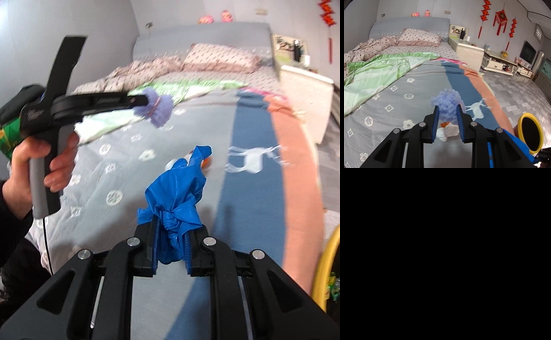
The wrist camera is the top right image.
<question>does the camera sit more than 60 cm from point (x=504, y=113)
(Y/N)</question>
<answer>N</answer>
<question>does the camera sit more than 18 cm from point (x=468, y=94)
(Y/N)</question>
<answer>Y</answer>
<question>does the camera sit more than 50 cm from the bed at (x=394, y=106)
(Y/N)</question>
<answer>N</answer>
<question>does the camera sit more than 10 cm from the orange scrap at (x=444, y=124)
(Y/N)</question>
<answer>Y</answer>
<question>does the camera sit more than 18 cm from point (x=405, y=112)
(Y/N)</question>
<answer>Y</answer>
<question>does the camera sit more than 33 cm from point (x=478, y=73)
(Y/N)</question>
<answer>Y</answer>
